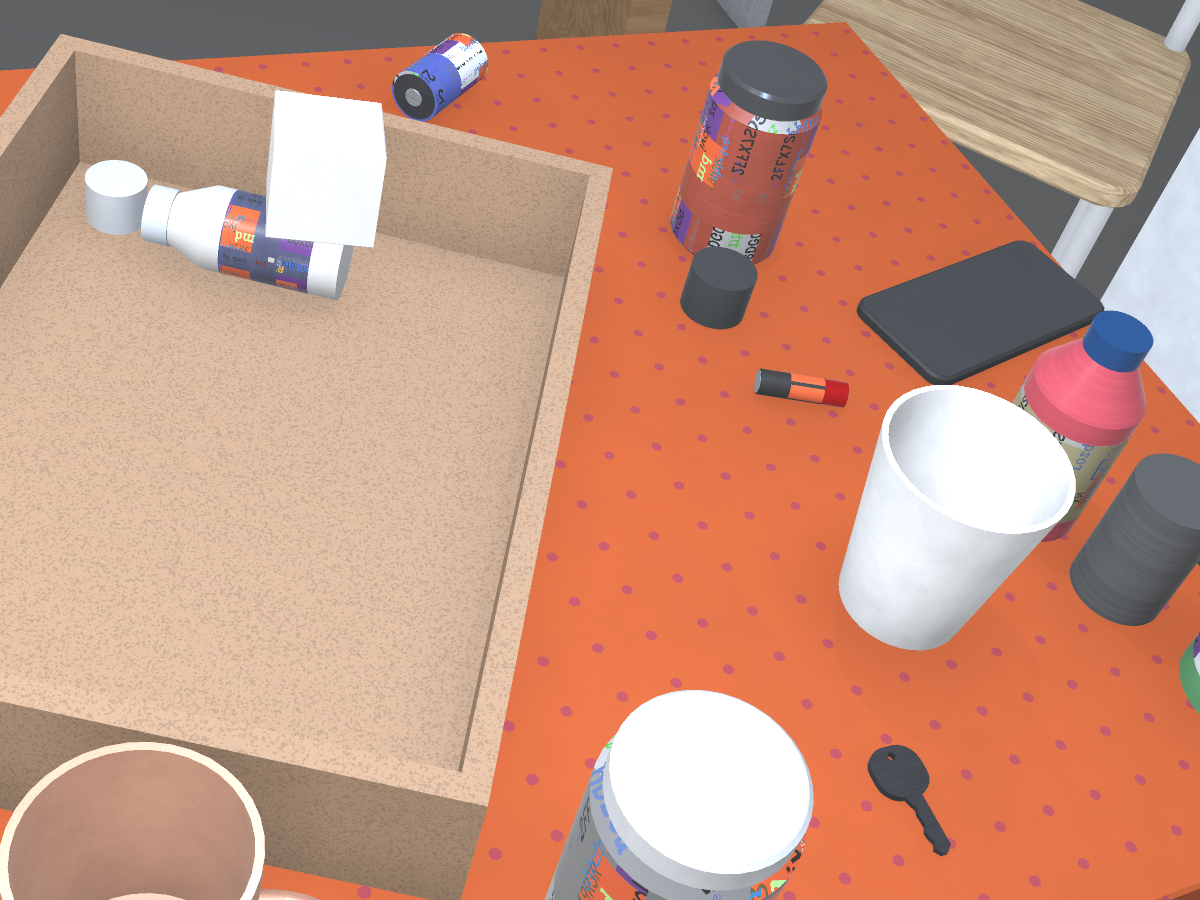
Operator: What's the distance to the cup at (x=930, y=549) from the camera position?
Robot: About 26.5 inches.
Operator: What's the distance to the key at (x=907, y=788) from the camera position?
Robot: About 26.6 inches.
Operator: What's the distance to the cap at (x=718, y=287) from the camera position?
Robot: About 33.5 inches.
Operator: What's the distance to the jar at (x=749, y=149) from the camera position?
Robot: About 33.3 inches.
Operator: What's the distance to the point at (x=311, y=294) from the camera position?
Robot: About 31.9 inches.
